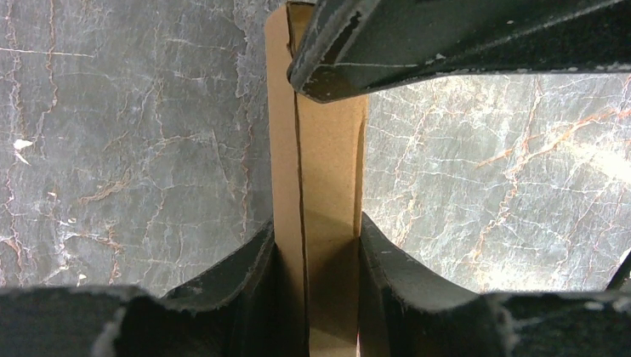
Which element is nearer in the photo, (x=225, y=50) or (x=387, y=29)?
(x=387, y=29)

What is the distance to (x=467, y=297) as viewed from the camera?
6.9cm

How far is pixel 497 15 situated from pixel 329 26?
0.077 feet

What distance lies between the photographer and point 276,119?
0.10 m

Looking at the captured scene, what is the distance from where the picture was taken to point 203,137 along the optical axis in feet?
0.59

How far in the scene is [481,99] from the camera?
18.6cm

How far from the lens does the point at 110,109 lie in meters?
0.17

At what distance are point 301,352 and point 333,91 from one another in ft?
0.26

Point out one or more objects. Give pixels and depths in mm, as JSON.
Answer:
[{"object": "narrow folded cardboard strip", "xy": [327, 157], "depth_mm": 104}]

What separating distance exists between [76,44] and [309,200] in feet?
0.46

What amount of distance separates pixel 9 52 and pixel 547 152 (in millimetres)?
267

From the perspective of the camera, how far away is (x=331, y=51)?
5.8cm

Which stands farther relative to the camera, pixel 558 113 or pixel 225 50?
pixel 558 113

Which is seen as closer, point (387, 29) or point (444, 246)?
point (387, 29)

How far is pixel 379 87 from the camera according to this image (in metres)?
0.07

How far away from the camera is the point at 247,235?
7.70 inches

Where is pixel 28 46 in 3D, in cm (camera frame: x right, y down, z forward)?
(-12.8, -5.9, 16.4)

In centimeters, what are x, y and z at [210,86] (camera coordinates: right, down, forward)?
(-5.0, -4.4, 17.4)
